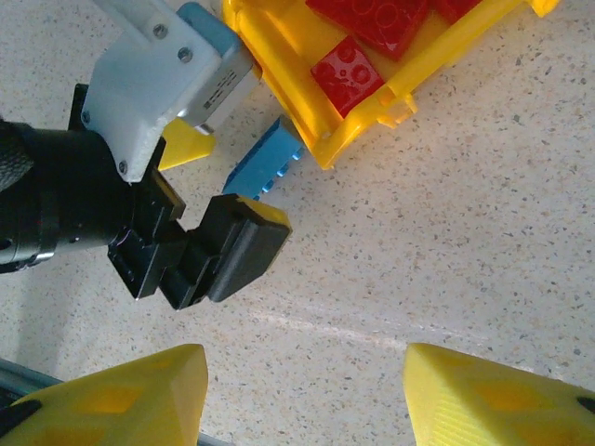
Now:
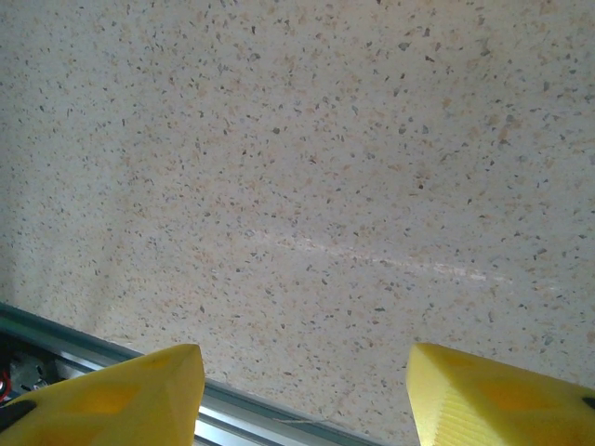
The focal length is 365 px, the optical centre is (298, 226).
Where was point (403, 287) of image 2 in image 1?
[362, 361]
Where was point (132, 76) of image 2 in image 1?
hidden
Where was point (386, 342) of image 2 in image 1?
[353, 404]
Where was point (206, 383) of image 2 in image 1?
[215, 443]
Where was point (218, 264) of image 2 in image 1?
[231, 343]
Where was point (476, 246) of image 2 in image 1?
[407, 333]
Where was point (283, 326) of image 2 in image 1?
[278, 392]
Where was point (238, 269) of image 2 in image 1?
[246, 347]
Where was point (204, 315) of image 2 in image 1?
[218, 383]
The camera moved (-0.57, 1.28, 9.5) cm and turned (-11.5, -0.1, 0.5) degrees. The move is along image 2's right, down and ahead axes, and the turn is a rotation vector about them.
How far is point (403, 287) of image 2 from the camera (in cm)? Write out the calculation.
Match in image 1: (362, 361)
Lens distortion: small
Without the rotation = (362, 361) rotated by (11.5, 0.1, -0.5) degrees = (360, 282)
Shift in x = 360 − 403 = -43 px
Pixels from centre = 360 − 298 = 62 px
Depth = (focal length × move right − pixels from centre × move ahead) ÷ shift = (365 × (-0.57) − 62 × 9.5) ÷ (-43) = (-208.05 − 589) ÷ (-43) = -797.05 ÷ (-43) = 18.5 cm
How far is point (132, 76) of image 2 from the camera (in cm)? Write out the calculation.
Match in image 1: hidden, so can't triangulate
Depth by eye ≈ 20.9 cm
